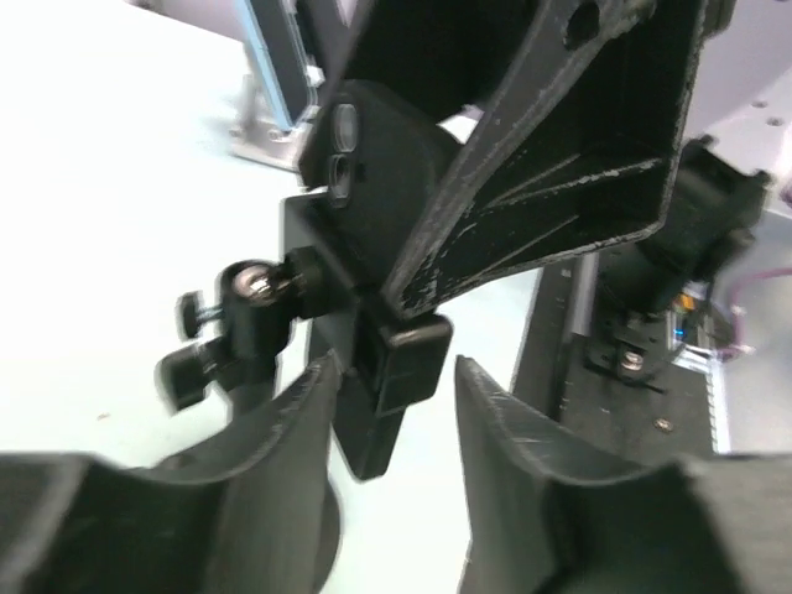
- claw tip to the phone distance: 40.2 centimeters.
